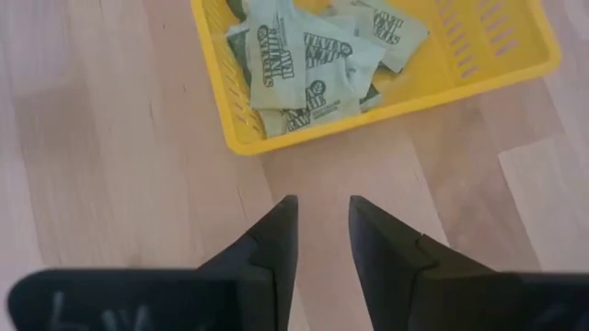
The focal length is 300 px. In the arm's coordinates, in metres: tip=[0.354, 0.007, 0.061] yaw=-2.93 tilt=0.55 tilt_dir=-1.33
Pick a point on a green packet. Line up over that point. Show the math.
Green packet: pixel (387, 26)
Going straight down, the gripper lands at: (313, 218)
Gap right in the image ≈ 0.045 m
Gap up in the image ≈ 0.115 m
Image right, in the arm's axes = (cos(yaw), sin(yaw)) = (cos(-2.93), sin(-2.93)) = (-0.978, -0.210)
Image up, in the arm's axes = (-sin(yaw), cos(yaw)) = (0.210, -0.978)
Move = gap right × image right + gap up × image up = 0.045 × (-0.978, -0.210) + 0.115 × (0.210, -0.978) = (-0.020, -0.122) m
Goal = tip + move = (0.354, 0.007) + (-0.020, -0.122) = (0.334, -0.115) m
Distance to move = √((-0.020)² + (-0.122)²) = 0.124 m
Lined up already (within 0.02 m)? 0.124 ≥ 0.02, so no
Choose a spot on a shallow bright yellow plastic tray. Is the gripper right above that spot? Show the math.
Shallow bright yellow plastic tray: pixel (490, 49)
Going straight down, the gripper lands at: (313, 218)
Gap right in the image ≈ 0.094 m
Gap up in the image ≈ 0.088 m
Image right, in the arm's axes = (cos(yaw), sin(yaw)) = (cos(-2.93), sin(-2.93)) = (-0.978, -0.210)
Image up, in the arm's axes = (-sin(yaw), cos(yaw)) = (0.210, -0.978)
Move = gap right × image right + gap up × image up = 0.094 × (-0.978, -0.210) + 0.088 × (0.210, -0.978) = (-0.073, -0.106) m
Goal = tip + move = (0.354, 0.007) + (-0.073, -0.106) = (0.281, -0.099) m
Distance to move = √((-0.073)² + (-0.106)²) = 0.129 m
Lined up (within 0.02 m)? 0.129 ≥ 0.02, so no
